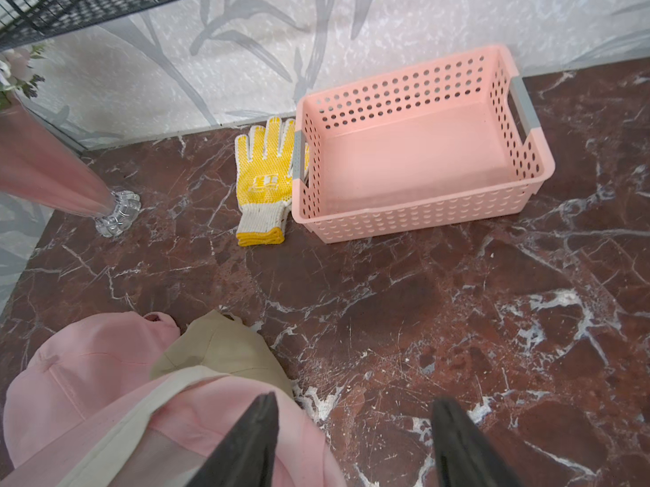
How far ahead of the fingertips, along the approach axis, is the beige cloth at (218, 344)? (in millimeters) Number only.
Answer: 183
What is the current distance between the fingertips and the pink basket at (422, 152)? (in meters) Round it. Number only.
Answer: 0.41
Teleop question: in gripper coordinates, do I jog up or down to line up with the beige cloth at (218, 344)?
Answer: down
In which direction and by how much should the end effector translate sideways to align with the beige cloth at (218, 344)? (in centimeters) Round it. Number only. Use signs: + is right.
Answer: -15
